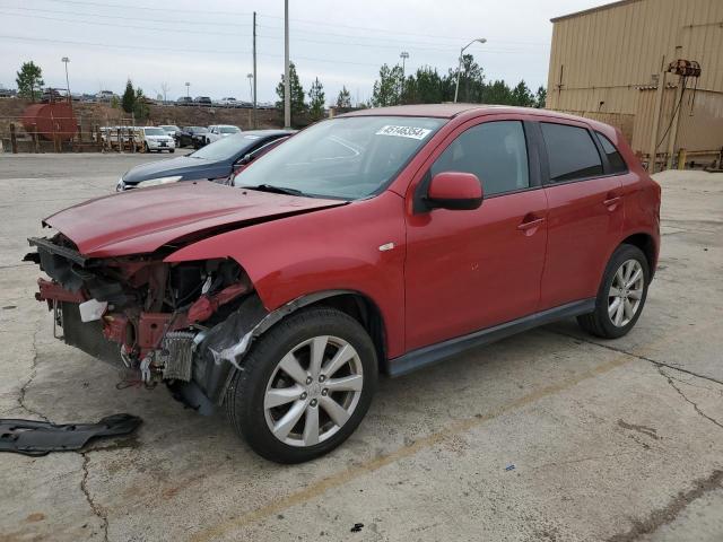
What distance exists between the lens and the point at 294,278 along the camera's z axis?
2.69m

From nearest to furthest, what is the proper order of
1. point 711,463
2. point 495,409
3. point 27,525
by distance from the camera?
point 27,525 < point 711,463 < point 495,409

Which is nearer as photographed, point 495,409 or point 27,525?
point 27,525

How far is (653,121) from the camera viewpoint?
61.5 feet

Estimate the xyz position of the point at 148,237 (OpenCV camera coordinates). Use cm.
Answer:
(-96, -15, 270)

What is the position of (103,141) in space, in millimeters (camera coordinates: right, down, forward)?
(-14308, -7170, 33000)

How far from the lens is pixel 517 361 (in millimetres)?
4305

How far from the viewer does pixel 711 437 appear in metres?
3.29

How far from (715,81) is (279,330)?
925 inches

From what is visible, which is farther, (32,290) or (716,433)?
(32,290)

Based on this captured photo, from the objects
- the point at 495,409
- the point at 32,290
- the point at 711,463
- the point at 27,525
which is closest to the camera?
the point at 27,525

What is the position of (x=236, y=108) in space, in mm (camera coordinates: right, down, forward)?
(-16590, -21545, 79125)

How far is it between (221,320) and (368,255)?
0.77 meters

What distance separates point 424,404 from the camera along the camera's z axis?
362 centimetres

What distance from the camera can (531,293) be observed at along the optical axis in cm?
386

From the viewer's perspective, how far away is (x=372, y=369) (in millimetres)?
3066

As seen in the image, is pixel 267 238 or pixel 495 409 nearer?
pixel 267 238

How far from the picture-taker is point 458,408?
3.59 meters

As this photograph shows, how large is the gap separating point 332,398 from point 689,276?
5.49m

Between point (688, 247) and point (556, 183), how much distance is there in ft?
18.4

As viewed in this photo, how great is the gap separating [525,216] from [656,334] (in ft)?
6.77

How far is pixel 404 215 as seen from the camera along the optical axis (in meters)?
3.13

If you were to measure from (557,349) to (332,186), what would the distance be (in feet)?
7.52
